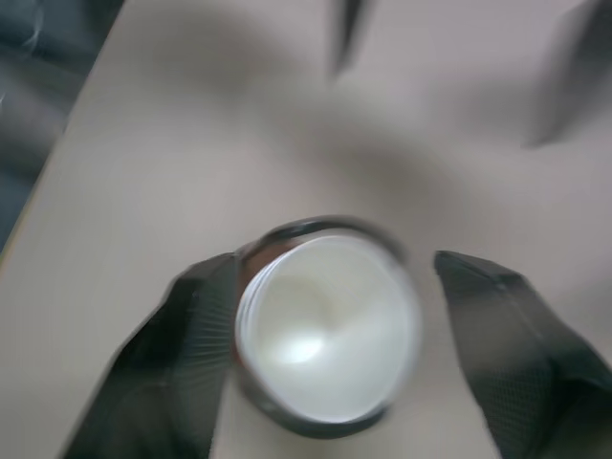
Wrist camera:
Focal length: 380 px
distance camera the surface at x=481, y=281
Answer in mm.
78
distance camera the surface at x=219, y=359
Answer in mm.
79
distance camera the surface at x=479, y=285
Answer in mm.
79
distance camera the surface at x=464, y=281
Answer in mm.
87
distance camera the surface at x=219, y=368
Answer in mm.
78
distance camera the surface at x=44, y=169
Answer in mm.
264
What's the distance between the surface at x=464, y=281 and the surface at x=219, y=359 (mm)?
57
